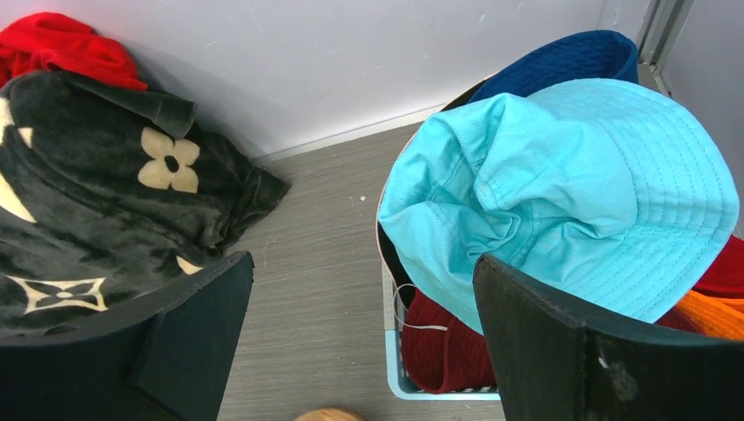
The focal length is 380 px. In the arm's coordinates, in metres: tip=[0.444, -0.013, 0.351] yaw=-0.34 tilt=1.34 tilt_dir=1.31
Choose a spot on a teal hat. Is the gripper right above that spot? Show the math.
Teal hat: pixel (567, 180)
Going straight down, the gripper lands at: (456, 341)
Offset right in the picture ≈ 0.102 m
Offset up in the picture ≈ 0.078 m
Picture right, in the arm's axes = (cos(yaw), sin(yaw)) = (cos(-0.34), sin(-0.34)) = (0.943, -0.333)
Picture up, in the arm's axes = (-sin(yaw), cos(yaw)) = (0.333, 0.943)
Move = offset right × picture right + offset up × picture up = 0.102 × (0.943, -0.333) + 0.078 × (0.333, 0.943) = (0.122, 0.040) m
New position = tip + move = (0.444, -0.013) + (0.122, 0.040) = (0.566, 0.027) m
Length of the move = √(0.122² + 0.040²) = 0.128 m
Lined up (within 0.02 m)? 0.128 ≥ 0.02, so no
